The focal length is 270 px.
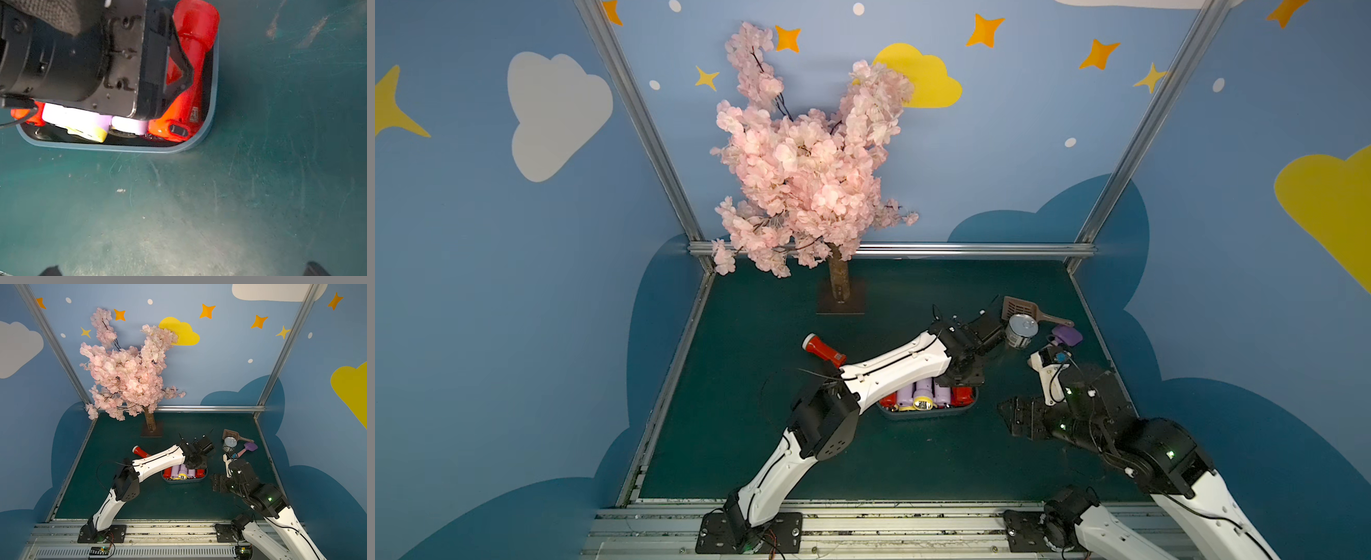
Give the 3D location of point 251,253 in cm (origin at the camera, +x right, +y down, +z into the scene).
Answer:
(7.1, 11.3, 29.0)

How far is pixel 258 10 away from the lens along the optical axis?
34.0 centimetres

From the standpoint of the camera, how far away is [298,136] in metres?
0.30

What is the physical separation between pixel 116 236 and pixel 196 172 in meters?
0.12

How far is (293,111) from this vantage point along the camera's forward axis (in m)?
0.31

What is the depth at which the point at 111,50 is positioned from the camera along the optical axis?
159 mm

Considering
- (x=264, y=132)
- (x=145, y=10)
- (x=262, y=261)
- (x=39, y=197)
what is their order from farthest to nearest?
(x=39, y=197)
(x=264, y=132)
(x=262, y=261)
(x=145, y=10)

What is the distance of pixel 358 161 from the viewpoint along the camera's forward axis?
0.28 meters

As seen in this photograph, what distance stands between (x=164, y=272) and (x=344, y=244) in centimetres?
18.8

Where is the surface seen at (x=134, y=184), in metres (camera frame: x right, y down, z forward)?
(-0.061, 0.053, 0.333)

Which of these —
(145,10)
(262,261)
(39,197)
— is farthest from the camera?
(39,197)

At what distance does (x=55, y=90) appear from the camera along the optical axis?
150 millimetres

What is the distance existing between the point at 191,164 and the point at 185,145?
68 millimetres

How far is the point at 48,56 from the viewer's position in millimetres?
134

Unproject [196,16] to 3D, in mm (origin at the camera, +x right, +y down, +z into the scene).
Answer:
(12, -105, 249)

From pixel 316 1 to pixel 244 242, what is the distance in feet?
0.90

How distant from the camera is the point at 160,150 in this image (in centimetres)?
26.1

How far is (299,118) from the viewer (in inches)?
12.04

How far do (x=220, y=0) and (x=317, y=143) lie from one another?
0.21 metres

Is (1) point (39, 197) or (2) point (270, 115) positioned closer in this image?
(2) point (270, 115)

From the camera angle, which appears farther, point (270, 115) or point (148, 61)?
point (270, 115)

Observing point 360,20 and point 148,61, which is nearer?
point 148,61

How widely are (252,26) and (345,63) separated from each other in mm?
113
